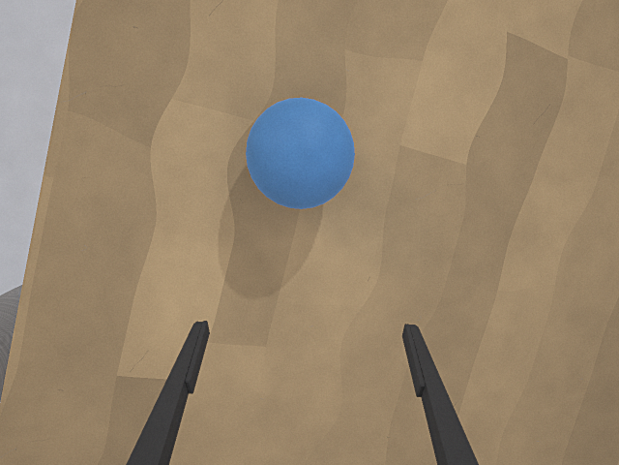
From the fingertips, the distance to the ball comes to 10cm.
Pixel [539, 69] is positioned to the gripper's right.
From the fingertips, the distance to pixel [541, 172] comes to 23cm.
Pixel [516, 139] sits 25cm from the camera.
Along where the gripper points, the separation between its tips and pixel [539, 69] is 20cm.
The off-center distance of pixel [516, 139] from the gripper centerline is 14cm to the right.
